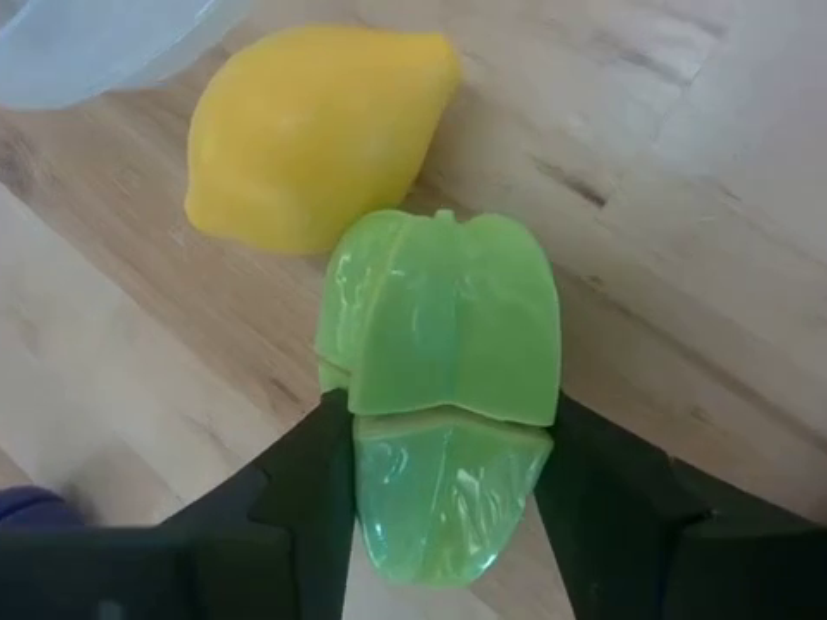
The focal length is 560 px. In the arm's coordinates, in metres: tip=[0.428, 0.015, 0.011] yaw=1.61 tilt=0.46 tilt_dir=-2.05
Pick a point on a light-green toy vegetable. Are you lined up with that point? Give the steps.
Light-green toy vegetable: at (438, 336)
Spot straight below the gripper: (445, 407)
Error right in the image ~ 0.005 m
Error up in the image ~ 0.018 m
Image right, in the arm's axes = (cos(yaw), sin(yaw)) = (cos(1.61), sin(1.61)) = (-0.039, 0.999)
Image up, in the arm's axes = (-sin(yaw), cos(yaw)) = (-0.999, -0.039)
Move = error right * image right + error up * image up = 0.005 * (-0.039, 0.999) + 0.018 * (-0.999, -0.039) = (-0.018, 0.004) m
Target = tip + move = (0.428, 0.015) + (-0.018, 0.004) = (0.410, 0.019) m
Length of the move = sqrt((-0.018)**2 + 0.004**2) = 0.018 m
Lined up (within 0.02 m)? 0.018 < 0.02, so yes
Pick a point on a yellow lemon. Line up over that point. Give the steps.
Yellow lemon: at (310, 140)
Spot straight below the gripper: (445, 407)
Error right in the image ~ -0.023 m
Error up in the image ~ 0.050 m
Image right, in the arm's axes = (cos(yaw), sin(yaw)) = (cos(1.61), sin(1.61)) = (-0.039, 0.999)
Image up, in the arm's axes = (-sin(yaw), cos(yaw)) = (-0.999, -0.039)
Move = error right * image right + error up * image up = -0.023 * (-0.039, 0.999) + 0.050 * (-0.999, -0.039) = (-0.049, -0.025) m
Target = tip + move = (0.428, 0.015) + (-0.049, -0.025) = (0.379, -0.010) m
Length of the move = sqrt((-0.049)**2 + (-0.025)**2) = 0.055 m
Lined up already (within 0.02 m)? 0.055 >= 0.02, so no
